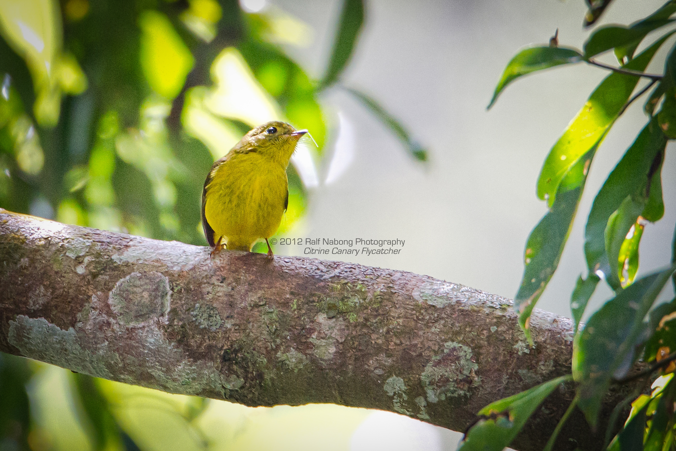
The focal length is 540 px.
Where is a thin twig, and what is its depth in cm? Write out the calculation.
Pixel: (624, 70)
Opposite edges: (585, 60), (661, 78)
Apparent span = √((661 − 585)² + (78 − 60)²) = 78 px
Actual span ≈ 4.1 cm
Depth = focal length × actual span ÷ apparent span = 540 × 4.1 ÷ 78 = 28.4 cm
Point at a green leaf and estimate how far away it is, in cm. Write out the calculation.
Pixel: (549, 242)
Opposite edges: (519, 323), (595, 147)
Apparent span = √((595 − 519)² + (323 − 147)²) = 192 px
Actual span ≈ 10.5 cm
Depth = focal length × actual span ÷ apparent span = 540 × 10.5 ÷ 192 = 29.5 cm
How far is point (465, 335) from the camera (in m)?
0.346
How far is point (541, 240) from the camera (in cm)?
30.0
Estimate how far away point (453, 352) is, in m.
0.342
